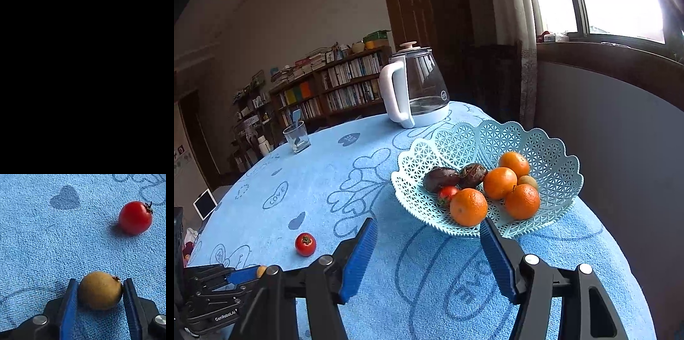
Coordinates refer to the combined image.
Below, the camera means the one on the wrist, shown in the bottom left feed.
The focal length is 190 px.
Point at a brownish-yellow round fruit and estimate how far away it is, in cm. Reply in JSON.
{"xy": [100, 290], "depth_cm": 11.1}
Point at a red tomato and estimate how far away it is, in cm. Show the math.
Position in the image: (136, 217)
Endpoints: (134, 235), (137, 200)
Size in pixels = √((137 - 134)² + (235 - 200)²) = 35 px
True size ≈ 3.0 cm
Distance from the camera = focal length · true size / size in pixels = 190 · 3.0 / 35 = 16.3 cm
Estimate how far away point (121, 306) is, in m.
0.12
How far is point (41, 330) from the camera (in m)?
0.07
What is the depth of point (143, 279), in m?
0.14
